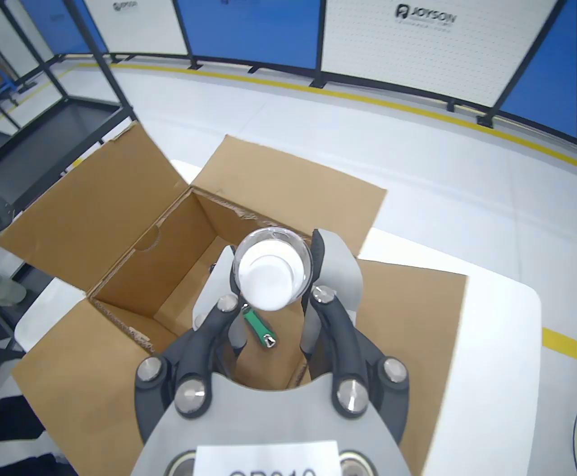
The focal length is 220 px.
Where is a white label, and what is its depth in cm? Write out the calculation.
Pixel: (270, 457)
Opposite edges: (195, 458), (339, 458)
Apparent size = 339 - 195 = 144 px
Real size: about 3.3 cm
Depth = focal length * real size / apparent size = 220 * 3.3 / 144 = 5.0 cm
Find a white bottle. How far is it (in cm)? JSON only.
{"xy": [270, 275], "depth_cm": 8.5}
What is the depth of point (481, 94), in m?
1.580
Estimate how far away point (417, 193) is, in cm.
136.0
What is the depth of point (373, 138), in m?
1.636
